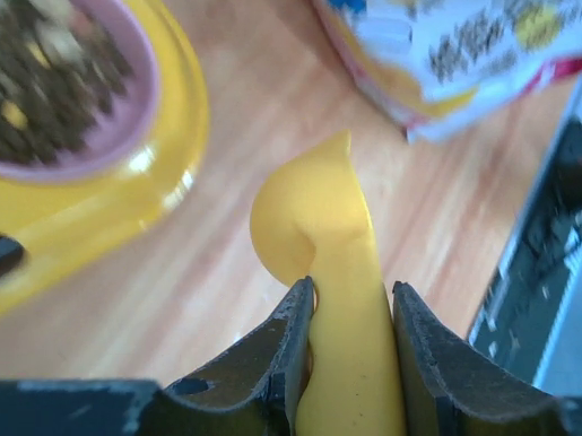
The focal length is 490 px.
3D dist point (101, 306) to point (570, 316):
52 cm.
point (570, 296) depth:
56 cm.
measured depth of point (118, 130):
32 cm.
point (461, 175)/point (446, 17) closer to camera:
Point (446, 17).
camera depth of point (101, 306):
33 cm.
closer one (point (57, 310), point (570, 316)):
Point (57, 310).
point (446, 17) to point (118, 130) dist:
21 cm.
